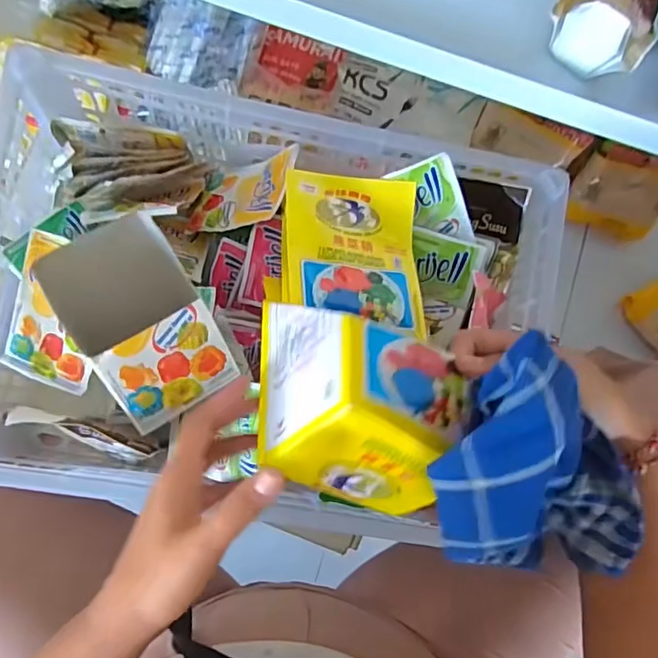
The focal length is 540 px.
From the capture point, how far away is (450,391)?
308mm

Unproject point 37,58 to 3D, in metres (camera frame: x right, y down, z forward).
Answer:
(-0.212, -0.194, 0.408)

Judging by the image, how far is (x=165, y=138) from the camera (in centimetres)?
48.0

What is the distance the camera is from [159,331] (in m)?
0.346

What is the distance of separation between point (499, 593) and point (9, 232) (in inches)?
18.98

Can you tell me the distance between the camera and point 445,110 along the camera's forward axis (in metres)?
0.835

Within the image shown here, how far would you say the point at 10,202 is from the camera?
422mm

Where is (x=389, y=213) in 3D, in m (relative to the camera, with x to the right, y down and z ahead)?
(0.045, -0.086, 0.425)

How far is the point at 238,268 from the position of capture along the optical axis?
0.473m

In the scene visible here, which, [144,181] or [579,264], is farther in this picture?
[579,264]

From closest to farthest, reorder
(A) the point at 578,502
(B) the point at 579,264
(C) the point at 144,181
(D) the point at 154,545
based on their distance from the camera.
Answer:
(D) the point at 154,545 < (A) the point at 578,502 < (C) the point at 144,181 < (B) the point at 579,264

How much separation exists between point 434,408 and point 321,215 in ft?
0.578

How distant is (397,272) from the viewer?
0.406 m

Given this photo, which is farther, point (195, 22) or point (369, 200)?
point (195, 22)

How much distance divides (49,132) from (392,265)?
29.9 centimetres

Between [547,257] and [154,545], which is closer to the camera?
[154,545]

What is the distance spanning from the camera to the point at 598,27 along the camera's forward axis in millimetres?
403

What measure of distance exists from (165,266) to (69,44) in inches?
21.05

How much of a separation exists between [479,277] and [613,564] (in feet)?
0.721

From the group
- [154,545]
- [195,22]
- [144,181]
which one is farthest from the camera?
[195,22]

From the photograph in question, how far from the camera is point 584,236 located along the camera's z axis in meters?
0.873

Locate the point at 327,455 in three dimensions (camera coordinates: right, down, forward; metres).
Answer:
(-0.001, 0.071, 0.292)

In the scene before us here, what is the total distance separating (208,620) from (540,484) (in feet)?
0.887
